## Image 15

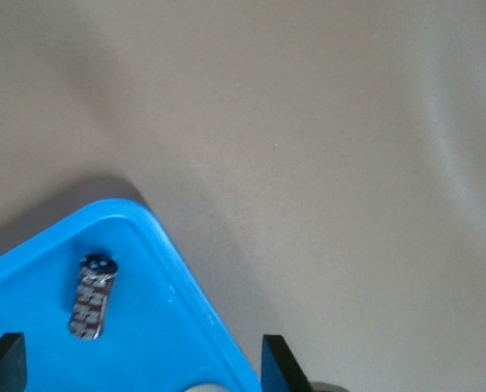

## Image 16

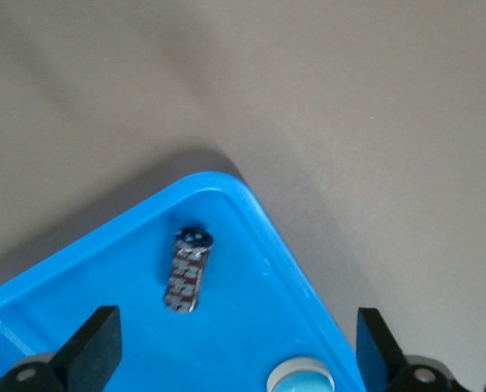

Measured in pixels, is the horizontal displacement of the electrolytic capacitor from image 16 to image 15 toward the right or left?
Left.

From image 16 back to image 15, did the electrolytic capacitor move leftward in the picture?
Yes.

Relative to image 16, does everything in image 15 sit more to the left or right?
Left.

